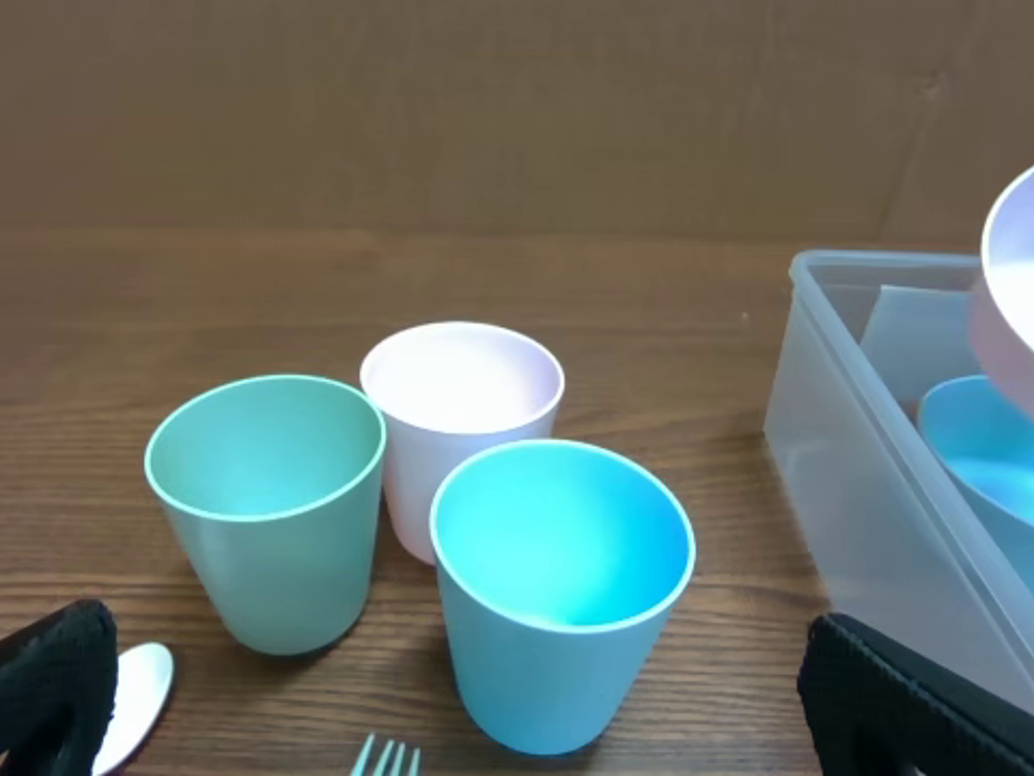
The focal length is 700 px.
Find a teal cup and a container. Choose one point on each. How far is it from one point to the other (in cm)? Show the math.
Teal cup: at (263, 453), depth ≈ 27.5 cm
Container: at (916, 570), depth ≈ 21.7 cm
Offset across the image ≈ 22.2 cm
Depth offset = 27.5 − 21.7 = 5.8 cm
Distance = √(offset across the image² + depth offset²) = √(22.2² + 5.8²) = 22.9 cm
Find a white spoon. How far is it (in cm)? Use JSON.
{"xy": [145, 664], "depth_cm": 24.9}
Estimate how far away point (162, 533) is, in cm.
30.9
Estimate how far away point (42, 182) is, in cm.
55.7
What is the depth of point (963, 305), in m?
0.33
